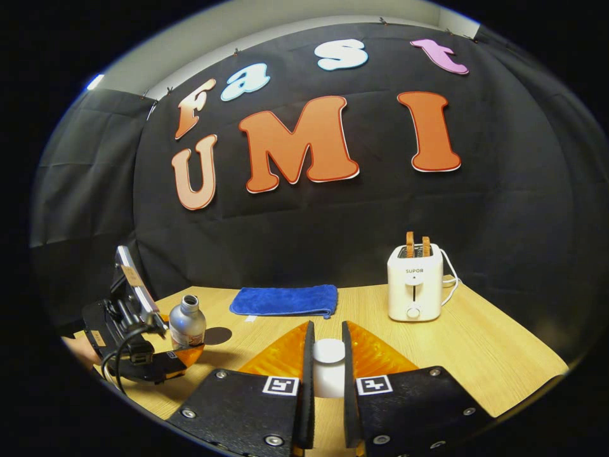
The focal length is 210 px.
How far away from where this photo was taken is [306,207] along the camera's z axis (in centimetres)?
63.2

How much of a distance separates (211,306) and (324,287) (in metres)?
0.424

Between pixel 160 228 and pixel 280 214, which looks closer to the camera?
pixel 280 214

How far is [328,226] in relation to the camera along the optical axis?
624 millimetres

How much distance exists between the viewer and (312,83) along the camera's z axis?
21.13 inches

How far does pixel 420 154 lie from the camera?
1.581 ft

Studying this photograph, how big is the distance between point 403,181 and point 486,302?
45.8 cm

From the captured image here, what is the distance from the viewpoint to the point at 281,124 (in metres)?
0.594

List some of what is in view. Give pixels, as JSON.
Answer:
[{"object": "white teacup lid", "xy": [330, 350]}]

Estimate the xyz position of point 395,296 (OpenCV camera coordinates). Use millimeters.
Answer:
(200, 171, 392)

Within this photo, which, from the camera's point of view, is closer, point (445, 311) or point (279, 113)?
point (445, 311)

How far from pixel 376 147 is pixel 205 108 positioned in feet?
2.564

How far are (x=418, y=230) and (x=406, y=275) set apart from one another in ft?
0.800

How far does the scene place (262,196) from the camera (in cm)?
66.8

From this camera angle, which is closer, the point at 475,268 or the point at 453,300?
the point at 453,300

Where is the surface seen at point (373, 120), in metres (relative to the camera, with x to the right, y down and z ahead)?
(0.200, -0.374, 0.505)

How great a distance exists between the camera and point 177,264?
875 millimetres

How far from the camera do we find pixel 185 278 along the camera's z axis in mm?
875
